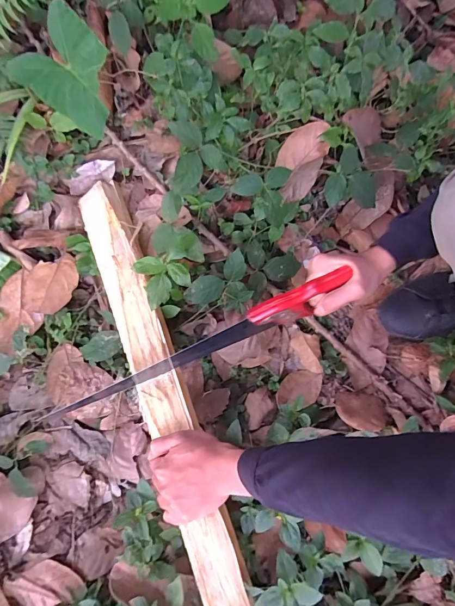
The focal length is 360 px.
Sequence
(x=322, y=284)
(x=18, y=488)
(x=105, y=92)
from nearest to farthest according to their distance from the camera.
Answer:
(x=322, y=284) < (x=18, y=488) < (x=105, y=92)

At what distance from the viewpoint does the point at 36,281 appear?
0.595 metres

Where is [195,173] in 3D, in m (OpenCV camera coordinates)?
(-0.046, -0.185, 0.519)

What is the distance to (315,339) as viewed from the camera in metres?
0.574

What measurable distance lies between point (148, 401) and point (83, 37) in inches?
17.81

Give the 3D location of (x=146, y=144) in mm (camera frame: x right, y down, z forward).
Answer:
(-140, -273, 625)

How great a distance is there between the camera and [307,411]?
1.785 feet

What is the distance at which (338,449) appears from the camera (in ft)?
1.009

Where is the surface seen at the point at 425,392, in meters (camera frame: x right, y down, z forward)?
(0.302, 0.136, 0.551)

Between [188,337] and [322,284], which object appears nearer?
[322,284]

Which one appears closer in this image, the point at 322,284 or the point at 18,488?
the point at 322,284

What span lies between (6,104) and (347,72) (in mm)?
527

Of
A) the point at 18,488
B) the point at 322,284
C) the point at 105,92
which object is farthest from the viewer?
the point at 105,92

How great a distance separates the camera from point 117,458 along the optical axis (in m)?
0.551

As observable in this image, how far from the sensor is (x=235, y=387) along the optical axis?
57.2cm

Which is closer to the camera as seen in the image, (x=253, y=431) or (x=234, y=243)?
(x=253, y=431)

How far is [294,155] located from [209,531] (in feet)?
1.845

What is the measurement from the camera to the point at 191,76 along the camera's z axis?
1.671ft

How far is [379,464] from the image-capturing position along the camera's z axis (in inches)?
10.32

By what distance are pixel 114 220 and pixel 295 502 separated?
481 mm

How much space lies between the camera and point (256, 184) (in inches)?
20.42

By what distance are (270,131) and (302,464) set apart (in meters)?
0.504

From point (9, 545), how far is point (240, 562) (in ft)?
1.144
